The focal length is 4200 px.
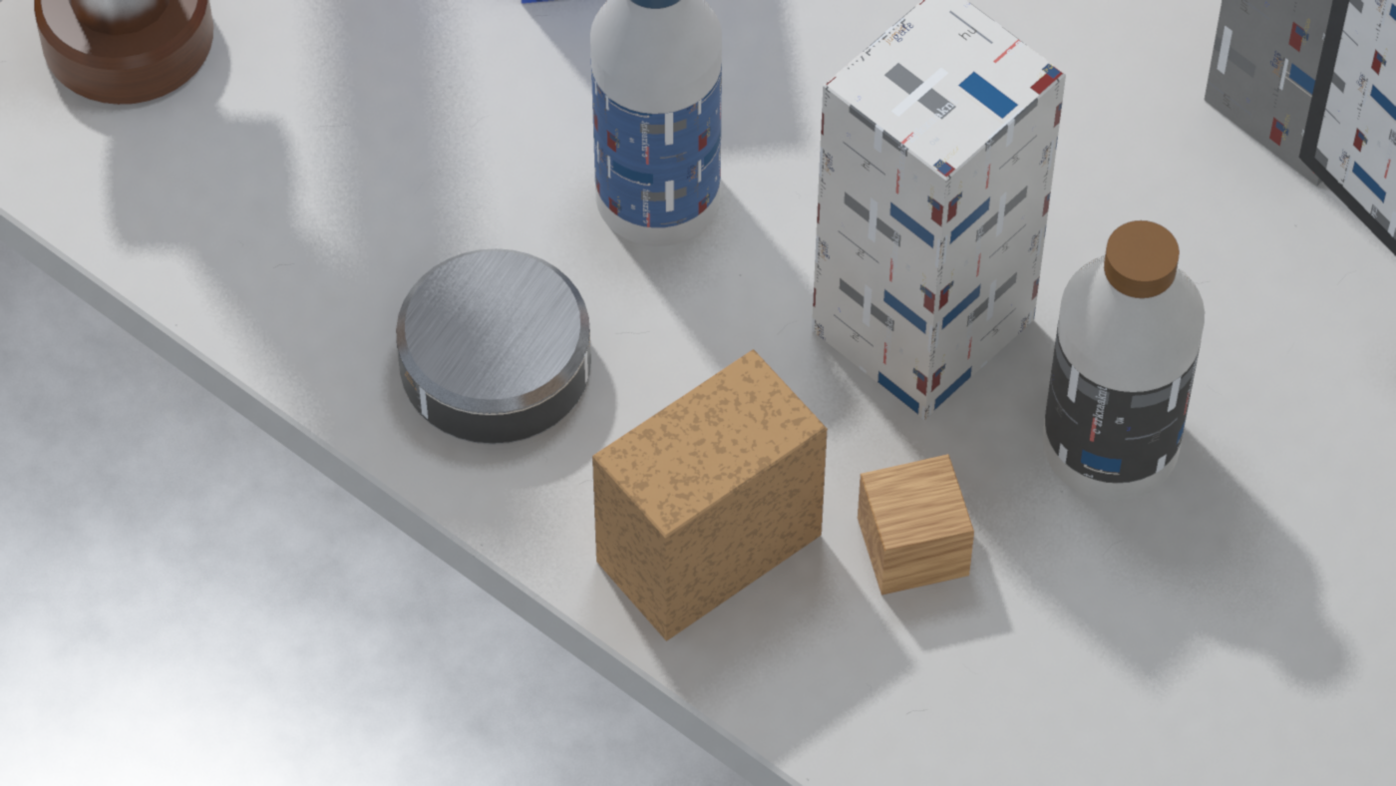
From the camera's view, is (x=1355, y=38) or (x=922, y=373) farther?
(x=922, y=373)

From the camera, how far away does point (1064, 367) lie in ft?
5.81

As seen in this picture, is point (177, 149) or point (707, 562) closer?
point (707, 562)

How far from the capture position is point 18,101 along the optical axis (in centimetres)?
194.2

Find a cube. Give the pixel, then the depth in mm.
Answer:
[914, 524], 1780 mm

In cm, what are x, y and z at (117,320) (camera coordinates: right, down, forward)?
(-26.4, -3.3, 190.8)

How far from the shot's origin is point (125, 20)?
1.91m

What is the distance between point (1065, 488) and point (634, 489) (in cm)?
21.5

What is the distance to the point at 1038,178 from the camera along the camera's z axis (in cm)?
177.1

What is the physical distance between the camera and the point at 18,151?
1928 millimetres

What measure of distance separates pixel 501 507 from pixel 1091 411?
0.26 metres

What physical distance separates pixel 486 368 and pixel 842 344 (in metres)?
0.16

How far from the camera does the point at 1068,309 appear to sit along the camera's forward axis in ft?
5.75

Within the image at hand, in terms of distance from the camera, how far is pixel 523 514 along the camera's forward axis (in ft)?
6.00

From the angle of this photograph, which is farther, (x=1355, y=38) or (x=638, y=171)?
(x=638, y=171)

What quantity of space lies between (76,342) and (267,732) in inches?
13.10

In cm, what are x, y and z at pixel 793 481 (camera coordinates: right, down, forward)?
(4.0, 3.7, 176.1)

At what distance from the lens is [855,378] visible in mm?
1864

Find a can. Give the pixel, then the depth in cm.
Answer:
[494, 346], 183.1 cm
